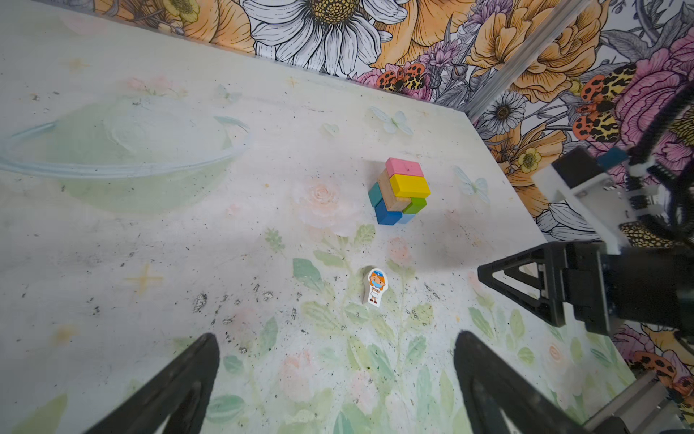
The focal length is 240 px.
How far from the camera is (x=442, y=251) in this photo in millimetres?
435

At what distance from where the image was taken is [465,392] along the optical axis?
0.293ft

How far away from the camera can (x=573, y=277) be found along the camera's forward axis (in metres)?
0.201

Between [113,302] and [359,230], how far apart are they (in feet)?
0.974

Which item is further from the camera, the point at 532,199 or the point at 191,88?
the point at 532,199

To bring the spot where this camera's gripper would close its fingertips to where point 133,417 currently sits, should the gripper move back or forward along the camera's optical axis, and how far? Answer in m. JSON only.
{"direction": "back", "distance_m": 0.035}

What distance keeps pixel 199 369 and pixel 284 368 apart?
206 mm

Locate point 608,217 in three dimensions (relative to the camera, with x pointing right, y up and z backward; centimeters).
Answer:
(23.6, -0.7, -21.3)

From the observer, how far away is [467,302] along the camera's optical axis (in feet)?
1.309

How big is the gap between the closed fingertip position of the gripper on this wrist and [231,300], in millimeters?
217

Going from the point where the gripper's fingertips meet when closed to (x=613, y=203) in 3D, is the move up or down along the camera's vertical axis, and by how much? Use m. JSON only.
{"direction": "up", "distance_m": 0.055}

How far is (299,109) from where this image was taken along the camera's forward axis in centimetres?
48.4

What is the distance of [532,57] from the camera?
67.9cm

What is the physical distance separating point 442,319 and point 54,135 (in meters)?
0.551

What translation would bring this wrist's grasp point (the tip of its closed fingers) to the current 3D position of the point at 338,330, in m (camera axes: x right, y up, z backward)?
(0.001, -0.088, -0.205)

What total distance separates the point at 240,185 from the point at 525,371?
1.643 feet

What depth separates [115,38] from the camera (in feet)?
1.300

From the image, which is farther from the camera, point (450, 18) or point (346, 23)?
point (450, 18)

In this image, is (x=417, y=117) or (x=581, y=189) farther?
(x=417, y=117)

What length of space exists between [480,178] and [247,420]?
0.648 metres

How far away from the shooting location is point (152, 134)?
0.336m

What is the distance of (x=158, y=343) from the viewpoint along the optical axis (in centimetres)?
23.0

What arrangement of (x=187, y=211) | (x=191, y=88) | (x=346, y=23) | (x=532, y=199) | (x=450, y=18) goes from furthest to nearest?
1. (x=532, y=199)
2. (x=450, y=18)
3. (x=346, y=23)
4. (x=191, y=88)
5. (x=187, y=211)

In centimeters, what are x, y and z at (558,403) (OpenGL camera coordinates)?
(33.3, -27.5, -37.0)

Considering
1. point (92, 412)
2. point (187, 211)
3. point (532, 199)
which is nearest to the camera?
point (92, 412)

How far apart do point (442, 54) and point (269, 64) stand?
1.503 ft

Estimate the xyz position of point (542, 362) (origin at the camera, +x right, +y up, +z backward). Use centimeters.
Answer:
(33.1, -23.4, -39.6)
